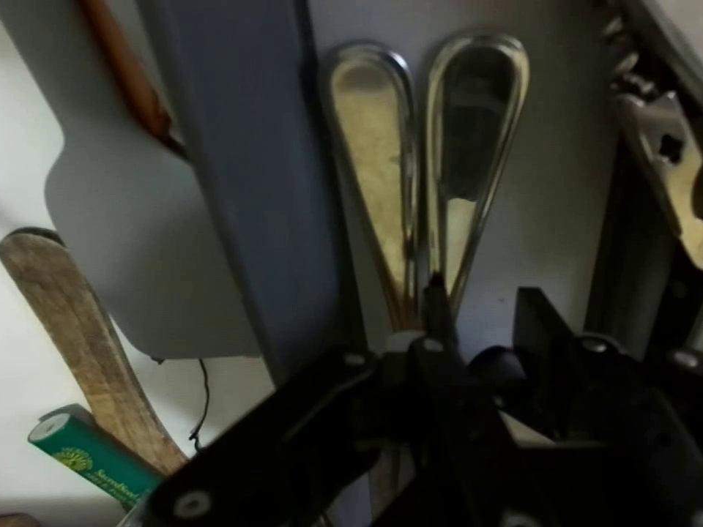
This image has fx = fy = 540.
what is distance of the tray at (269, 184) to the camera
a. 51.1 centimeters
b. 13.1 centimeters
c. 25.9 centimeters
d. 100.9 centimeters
b. 13.1 centimeters
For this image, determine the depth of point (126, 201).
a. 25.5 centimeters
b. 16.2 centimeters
b. 16.2 centimeters
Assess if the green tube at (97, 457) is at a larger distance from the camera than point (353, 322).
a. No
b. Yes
b. Yes
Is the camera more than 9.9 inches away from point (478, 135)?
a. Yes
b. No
b. No
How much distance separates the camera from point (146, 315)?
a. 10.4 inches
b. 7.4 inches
b. 7.4 inches
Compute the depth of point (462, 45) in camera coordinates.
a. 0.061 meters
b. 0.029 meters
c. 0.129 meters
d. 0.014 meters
c. 0.129 meters
